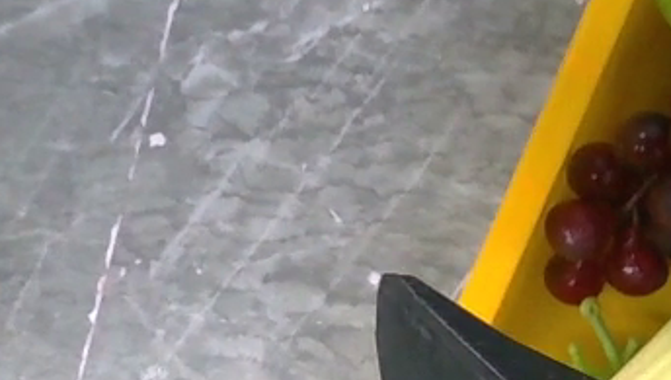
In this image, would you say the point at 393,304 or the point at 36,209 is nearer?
the point at 393,304

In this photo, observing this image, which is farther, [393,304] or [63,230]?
[63,230]

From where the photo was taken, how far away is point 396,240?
342mm

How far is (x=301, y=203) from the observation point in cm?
35.2

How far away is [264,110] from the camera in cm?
35.7

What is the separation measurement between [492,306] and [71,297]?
19.6 cm

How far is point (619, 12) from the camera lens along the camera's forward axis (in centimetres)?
26.8

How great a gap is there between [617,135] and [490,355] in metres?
0.204

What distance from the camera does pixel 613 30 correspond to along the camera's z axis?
0.879 ft

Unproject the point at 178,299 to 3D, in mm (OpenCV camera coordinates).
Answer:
(-69, 47, 362)

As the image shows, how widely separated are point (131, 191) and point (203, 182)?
35mm

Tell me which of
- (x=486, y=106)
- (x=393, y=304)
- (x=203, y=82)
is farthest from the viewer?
(x=203, y=82)

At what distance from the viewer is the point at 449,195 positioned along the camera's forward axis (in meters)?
0.339

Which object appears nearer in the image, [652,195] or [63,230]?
[652,195]

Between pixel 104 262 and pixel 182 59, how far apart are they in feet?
0.318

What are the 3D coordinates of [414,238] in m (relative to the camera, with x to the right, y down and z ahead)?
(0.029, 0.019, 0.341)

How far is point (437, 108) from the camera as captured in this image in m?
0.341

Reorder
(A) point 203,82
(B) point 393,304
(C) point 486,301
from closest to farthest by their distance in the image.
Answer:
(B) point 393,304
(C) point 486,301
(A) point 203,82

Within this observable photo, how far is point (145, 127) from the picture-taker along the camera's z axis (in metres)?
0.368

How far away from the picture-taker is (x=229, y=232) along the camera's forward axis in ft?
1.173

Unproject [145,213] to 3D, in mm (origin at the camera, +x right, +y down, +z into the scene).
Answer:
(-84, 10, 367)

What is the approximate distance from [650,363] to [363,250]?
12.3 cm

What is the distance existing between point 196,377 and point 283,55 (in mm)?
142
